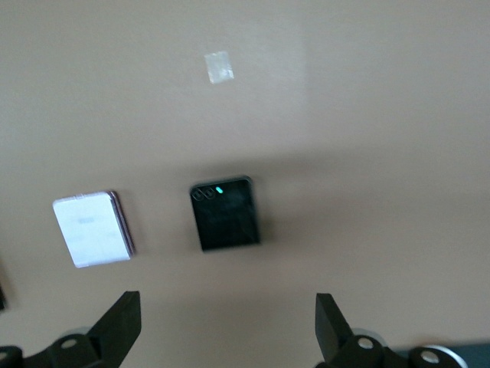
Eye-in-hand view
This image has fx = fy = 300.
1. Where along the depth axis is the pale lavender-white phone at (92, 228), counting from the camera in centimetres? Return JSON.
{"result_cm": 35}
2. What lateral offset do the fingertips have to make up to be aligned with the pale lavender-white phone at (92, 228) in centimetres? Return JSON. Count right as positive.
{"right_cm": -17}
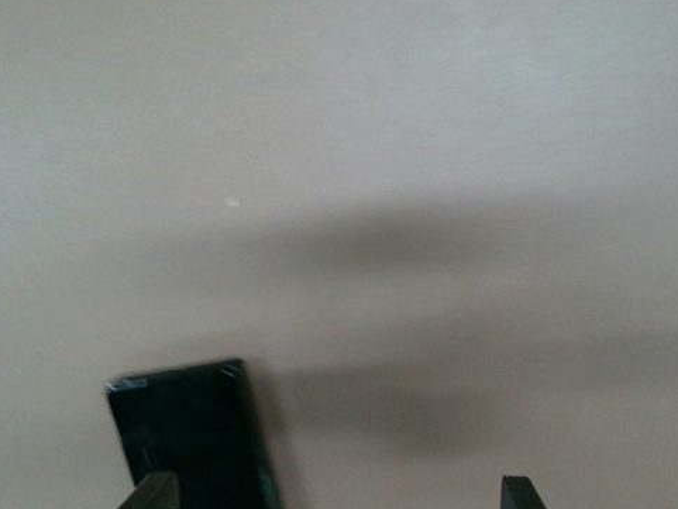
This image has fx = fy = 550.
3. Where along the depth axis is the slim glossy black slab at (210, 481), counting from the camera in centimetres? Return JSON.
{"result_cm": 27}
4. What lateral offset do the fingertips have to make up to be aligned with the slim glossy black slab at (210, 481) in centimetres? Return JSON. Use signs: + is right.
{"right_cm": -7}
